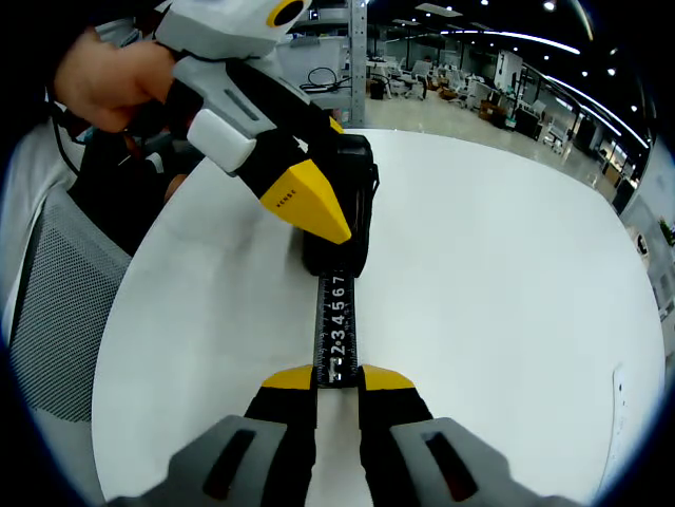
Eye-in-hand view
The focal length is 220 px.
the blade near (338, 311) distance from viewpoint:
13.3 cm
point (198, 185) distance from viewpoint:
26.2 cm
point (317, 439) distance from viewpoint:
9.9 cm
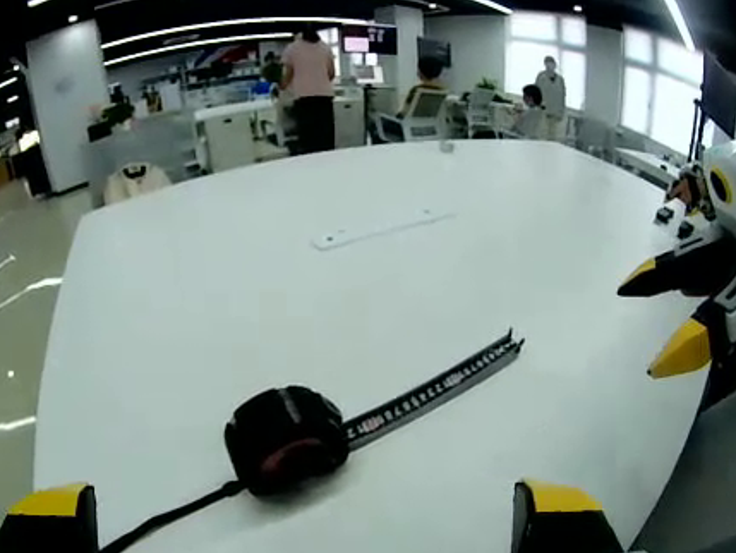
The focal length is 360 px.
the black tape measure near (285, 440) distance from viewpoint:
21.6 cm
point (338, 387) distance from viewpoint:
34.7 cm
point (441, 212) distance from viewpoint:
74.1 cm
